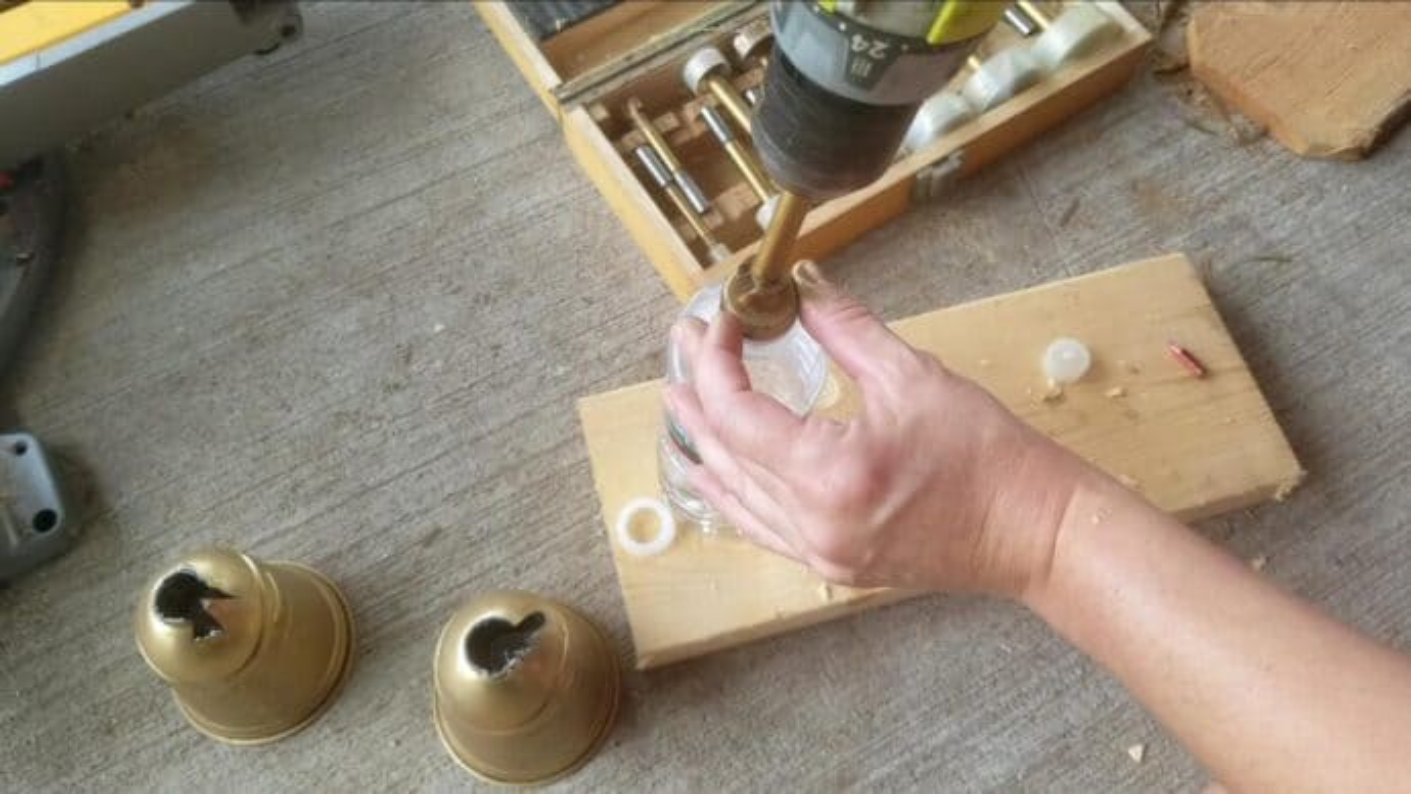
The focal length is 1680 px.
the depth at the brass bell at (246, 643)?
a) 0.37m
b) 0.79m
b
Between the brass bell at (246, 643) and the scrap wood block at (996, 353), how far is it?
a) 0.87m
b) 1.83m
c) 0.41m
d) 3.89m
c
Give the depth of the glass jar at (767, 375) relative to the camera.
a) 0.83m
b) 1.19m
a
does the camera sit more than 0.4m from the scrap wood block at (996, 353)
a) No
b) Yes
b
